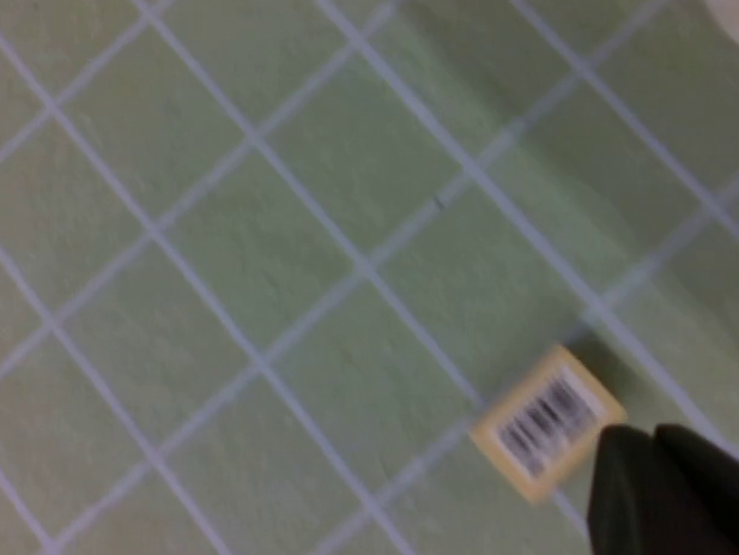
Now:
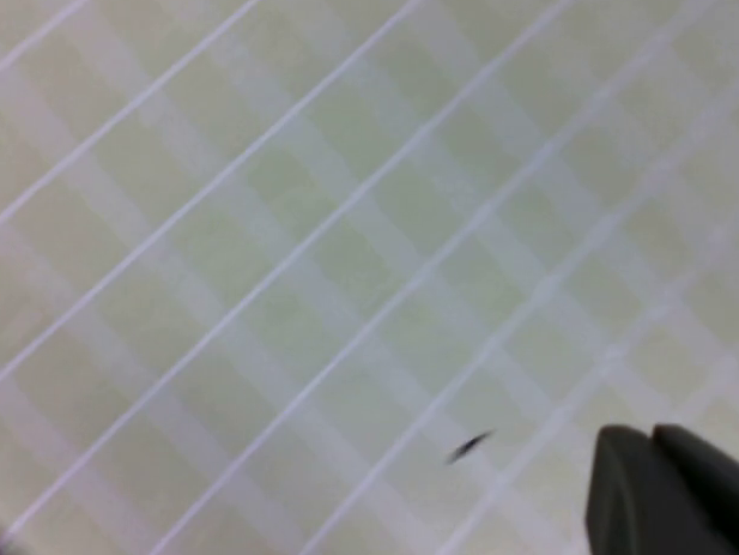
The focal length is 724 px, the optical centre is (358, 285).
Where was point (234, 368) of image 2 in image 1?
out of view
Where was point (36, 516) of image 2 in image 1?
out of view
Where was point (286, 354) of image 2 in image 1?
out of view
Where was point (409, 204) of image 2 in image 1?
out of view
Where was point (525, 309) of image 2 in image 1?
out of view
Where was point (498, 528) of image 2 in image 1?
out of view
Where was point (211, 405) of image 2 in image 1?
out of view
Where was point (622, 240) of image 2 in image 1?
out of view
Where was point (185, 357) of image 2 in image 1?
out of view
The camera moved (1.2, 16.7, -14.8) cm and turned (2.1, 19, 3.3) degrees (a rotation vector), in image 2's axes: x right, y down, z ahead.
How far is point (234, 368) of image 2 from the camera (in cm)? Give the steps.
Same point in image 1: out of view, so can't triangulate
Depth by eye ≈ 33.6 cm
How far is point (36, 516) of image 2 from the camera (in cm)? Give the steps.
Same point in image 1: out of view, so can't triangulate
Depth by eye ≈ 31.1 cm
